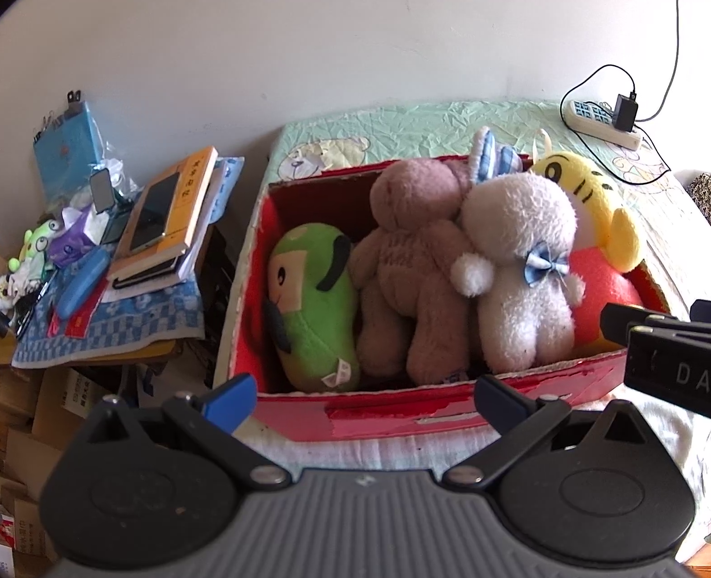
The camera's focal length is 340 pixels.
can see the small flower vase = nope
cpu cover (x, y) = not visible
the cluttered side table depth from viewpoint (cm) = 40.8
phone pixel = (154, 212)
